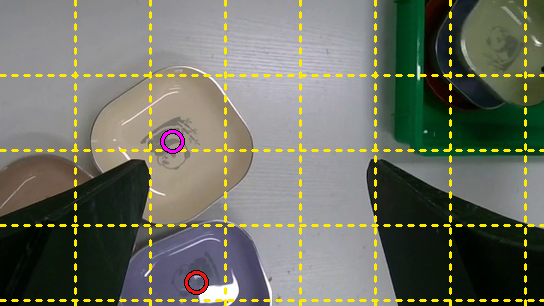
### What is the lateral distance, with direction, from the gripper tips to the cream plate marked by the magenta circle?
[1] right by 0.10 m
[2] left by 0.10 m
2

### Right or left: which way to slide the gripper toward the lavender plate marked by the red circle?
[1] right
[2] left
2

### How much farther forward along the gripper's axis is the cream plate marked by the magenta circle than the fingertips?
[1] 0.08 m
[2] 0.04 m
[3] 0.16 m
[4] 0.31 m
3

